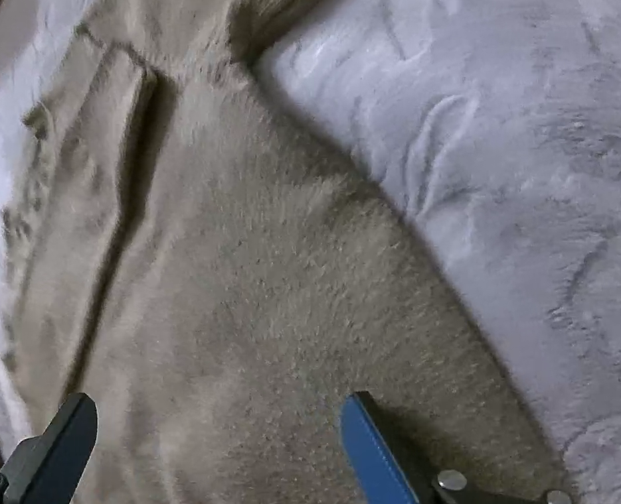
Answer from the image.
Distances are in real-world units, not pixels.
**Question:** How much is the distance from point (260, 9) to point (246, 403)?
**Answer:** 154 millimetres

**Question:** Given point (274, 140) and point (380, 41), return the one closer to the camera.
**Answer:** point (380, 41)

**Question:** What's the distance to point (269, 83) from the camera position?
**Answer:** 141 millimetres

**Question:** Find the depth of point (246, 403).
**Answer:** 150 millimetres

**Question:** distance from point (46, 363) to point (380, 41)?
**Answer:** 345 millimetres

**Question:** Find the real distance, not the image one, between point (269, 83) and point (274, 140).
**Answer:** 24 millimetres

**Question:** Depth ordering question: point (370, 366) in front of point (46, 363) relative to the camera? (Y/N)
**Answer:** Y

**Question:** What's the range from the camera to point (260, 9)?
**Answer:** 136 millimetres

